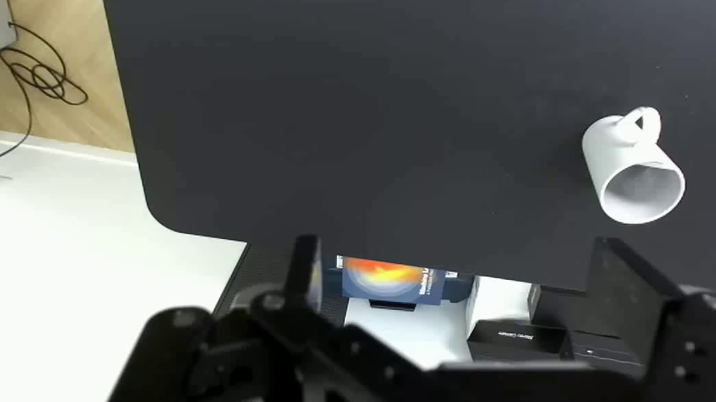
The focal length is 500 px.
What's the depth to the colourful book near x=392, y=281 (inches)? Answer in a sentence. I'd estimate 45.5 inches.
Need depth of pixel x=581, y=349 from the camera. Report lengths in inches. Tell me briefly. Roughly 41.6 inches from the viewpoint.
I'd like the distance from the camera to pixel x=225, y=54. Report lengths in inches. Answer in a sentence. The depth is 25.9 inches.
